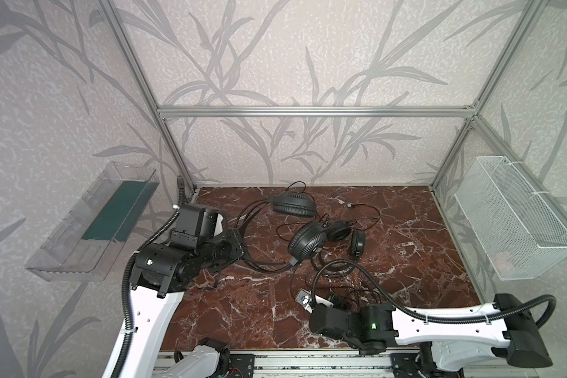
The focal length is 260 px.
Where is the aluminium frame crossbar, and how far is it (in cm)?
(163, 111), 95.7 cm
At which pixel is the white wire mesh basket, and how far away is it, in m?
(515, 244), 0.790 m
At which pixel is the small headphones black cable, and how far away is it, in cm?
(349, 205), 115.1 cm
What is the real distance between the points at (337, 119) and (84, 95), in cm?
79.4
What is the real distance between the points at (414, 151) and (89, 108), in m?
1.167
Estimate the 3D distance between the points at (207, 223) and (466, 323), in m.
0.492
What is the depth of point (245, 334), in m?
0.816
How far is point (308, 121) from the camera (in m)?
1.024
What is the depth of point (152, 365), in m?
0.383
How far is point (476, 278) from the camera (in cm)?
98.3
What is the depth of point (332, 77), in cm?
89.2
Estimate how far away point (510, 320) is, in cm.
47.0
